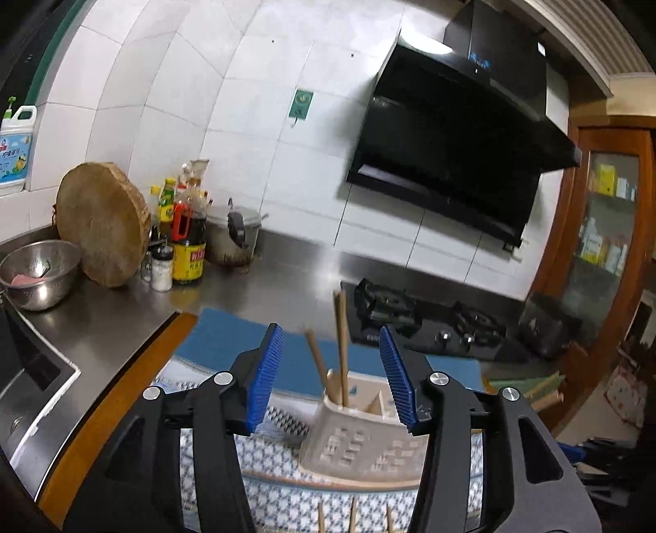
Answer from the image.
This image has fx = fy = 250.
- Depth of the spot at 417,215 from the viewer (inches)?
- I'd say 39.8 in.
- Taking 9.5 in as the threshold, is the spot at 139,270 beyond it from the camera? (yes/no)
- yes
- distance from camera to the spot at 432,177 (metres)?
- Roughly 0.893 m.
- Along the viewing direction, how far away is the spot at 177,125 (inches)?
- 25.3 in or so.
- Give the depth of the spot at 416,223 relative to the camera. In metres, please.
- I'd estimate 1.023 m.
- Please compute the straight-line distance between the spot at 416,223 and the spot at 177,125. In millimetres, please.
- That's roughly 1006 mm.
